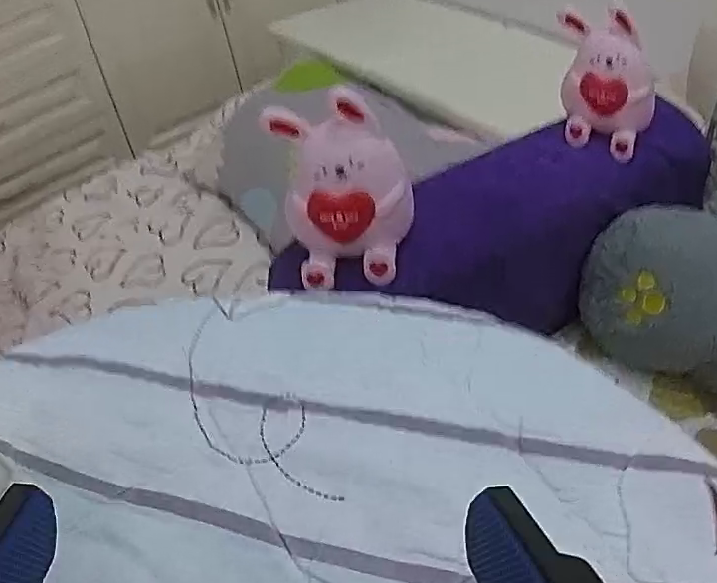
Question: If I'm looking through this camera, how far away is the spot at (275, 4)?
Answer: about 1786 mm

Question: Estimate how far the spot at (275, 4) lies from the spot at (451, 521) in the physical scene.
Answer: about 1881 mm

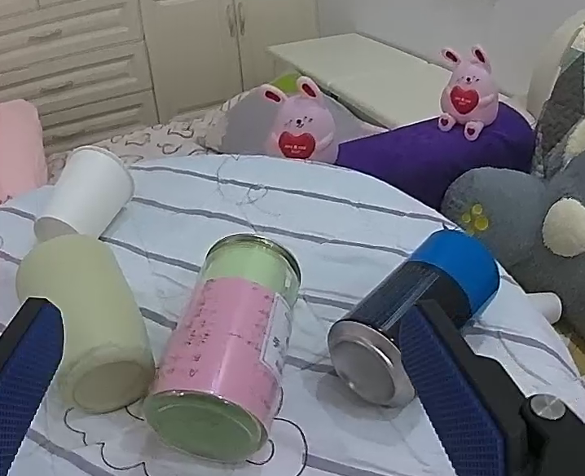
Question: If I'm looking through this camera, how far away is the white paper cup at (84, 193)?
Answer: about 406 mm

Question: Estimate how far the white paper cup at (84, 193) lies from the pale green cup at (96, 330) in the physical scene.
Answer: about 177 mm

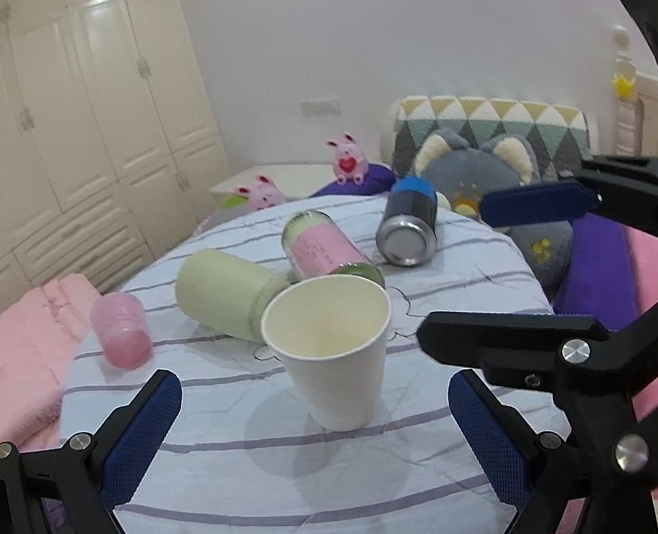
Question: If I'm looking through this camera, how far away is the striped cloth at (299, 469)?
Answer: about 178 mm

Question: Estimate how far the striped cloth at (299, 469) lies from the spot at (582, 247) in the physical scene.
Answer: about 650 mm

